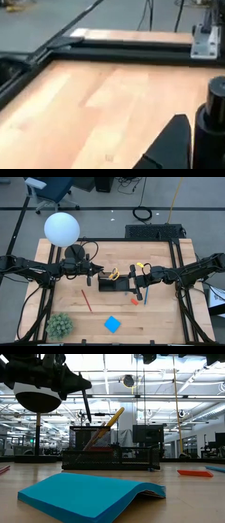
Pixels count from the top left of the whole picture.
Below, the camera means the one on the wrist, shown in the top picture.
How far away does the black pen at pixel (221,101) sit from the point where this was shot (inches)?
3 inches

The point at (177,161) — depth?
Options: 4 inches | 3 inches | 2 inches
3 inches

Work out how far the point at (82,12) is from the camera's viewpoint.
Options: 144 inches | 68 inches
144 inches

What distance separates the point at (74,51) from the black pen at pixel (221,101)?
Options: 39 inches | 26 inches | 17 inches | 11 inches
26 inches

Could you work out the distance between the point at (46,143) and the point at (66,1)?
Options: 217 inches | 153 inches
153 inches

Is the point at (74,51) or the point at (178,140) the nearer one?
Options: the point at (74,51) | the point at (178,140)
the point at (178,140)

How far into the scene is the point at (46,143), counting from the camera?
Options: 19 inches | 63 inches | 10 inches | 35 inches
19 inches

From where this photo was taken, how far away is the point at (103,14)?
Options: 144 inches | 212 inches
144 inches

